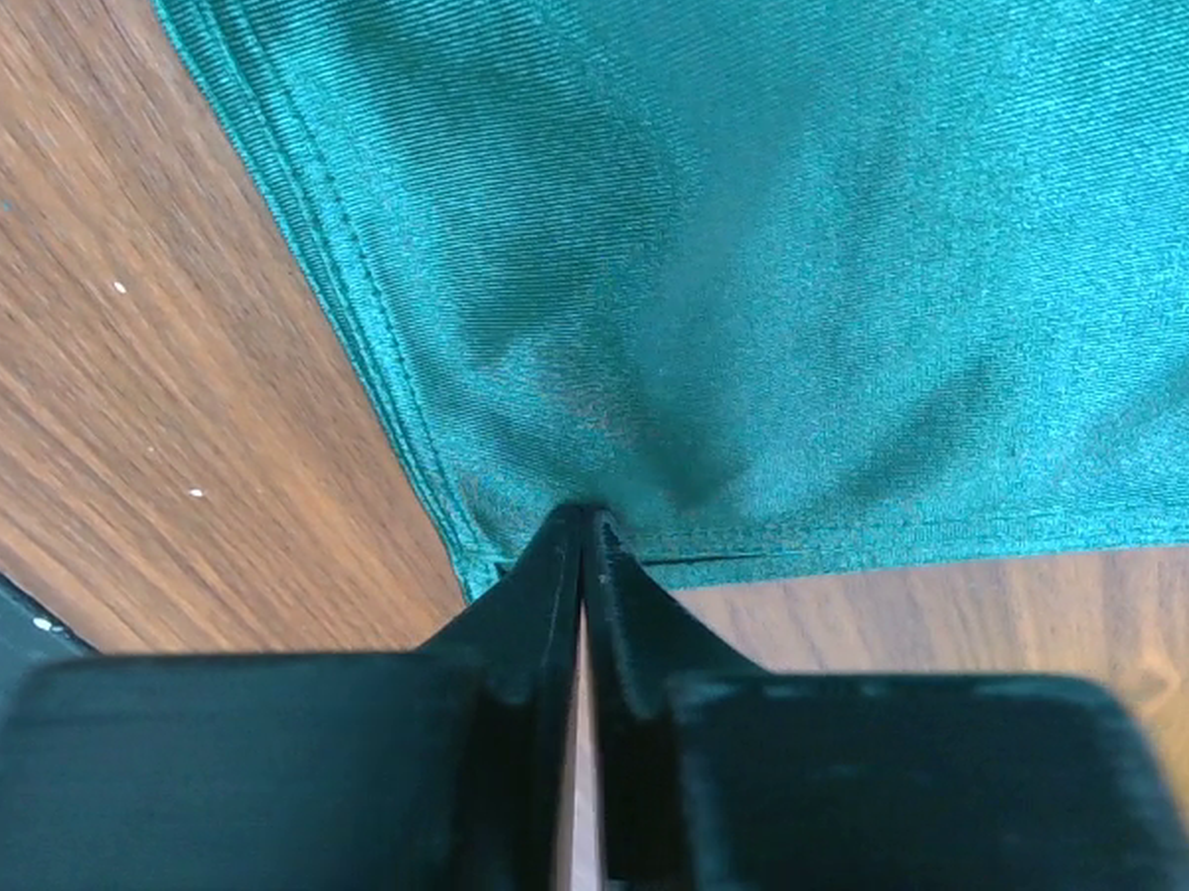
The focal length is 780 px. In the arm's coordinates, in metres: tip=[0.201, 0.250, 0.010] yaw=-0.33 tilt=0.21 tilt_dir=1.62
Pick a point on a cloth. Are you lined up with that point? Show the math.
Cloth: at (791, 253)
Where the gripper would land: (583, 500)
Error right in the image ≈ 0.031 m
Error up in the image ≈ 0.055 m
Image right, in the arm's axes = (cos(yaw), sin(yaw)) = (cos(-0.33), sin(-0.33)) = (0.946, -0.324)
Image up, in the arm's axes = (-sin(yaw), cos(yaw)) = (0.324, 0.946)
Move = error right × image right + error up × image up = 0.031 × (0.946, -0.324) + 0.055 × (0.324, 0.946) = (0.047, 0.042) m
Goal = tip + move = (0.201, 0.250) + (0.047, 0.042) = (0.248, 0.292) m
Length of the move = √(0.047² + 0.042²) = 0.063 m
Lined up (within 0.02 m)? 0.063 ≥ 0.02, so no
